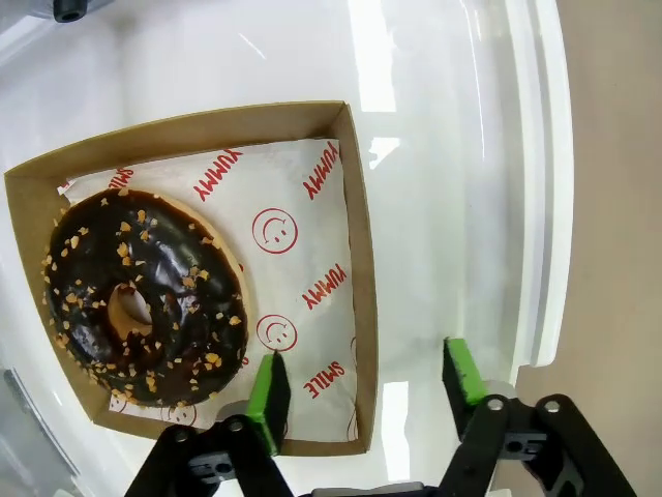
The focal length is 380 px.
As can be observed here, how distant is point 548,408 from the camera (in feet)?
0.29

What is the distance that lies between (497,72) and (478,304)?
89mm

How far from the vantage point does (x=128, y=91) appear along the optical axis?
0.400 ft

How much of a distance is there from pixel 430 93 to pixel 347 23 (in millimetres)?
38

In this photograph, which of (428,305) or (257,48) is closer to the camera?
(257,48)

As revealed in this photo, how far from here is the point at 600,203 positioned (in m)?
0.13

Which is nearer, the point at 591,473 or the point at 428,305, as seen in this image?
the point at 591,473

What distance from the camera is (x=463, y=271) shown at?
0.14 metres

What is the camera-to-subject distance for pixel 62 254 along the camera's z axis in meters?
0.12

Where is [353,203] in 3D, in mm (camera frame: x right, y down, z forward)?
(8, -17, 123)

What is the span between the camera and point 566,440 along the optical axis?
2.98 inches

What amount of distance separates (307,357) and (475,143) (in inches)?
4.20

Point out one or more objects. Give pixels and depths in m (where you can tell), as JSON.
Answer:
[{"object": "brown paper box", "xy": [357, 207], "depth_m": 0.120}, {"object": "chocolate donut", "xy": [140, 295]}]

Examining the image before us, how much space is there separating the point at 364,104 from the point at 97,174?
11.3cm

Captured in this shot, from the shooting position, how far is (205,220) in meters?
0.13

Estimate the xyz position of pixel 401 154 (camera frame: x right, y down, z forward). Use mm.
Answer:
(25, -34, 127)

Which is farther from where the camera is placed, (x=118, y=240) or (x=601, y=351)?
(x=601, y=351)

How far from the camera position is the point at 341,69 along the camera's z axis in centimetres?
11.7
